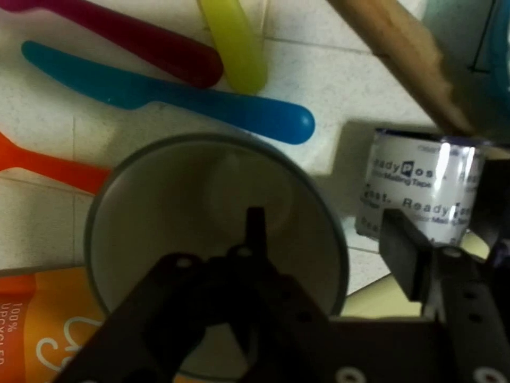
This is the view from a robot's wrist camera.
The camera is 21.9 centimetres above the floor.
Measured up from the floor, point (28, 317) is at 3.1 centimetres.
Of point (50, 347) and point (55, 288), point (55, 288) is lower.
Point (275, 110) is 0.0 centimetres above the floor.
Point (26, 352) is 4.0 centimetres above the floor.
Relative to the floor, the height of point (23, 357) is 4.2 centimetres.
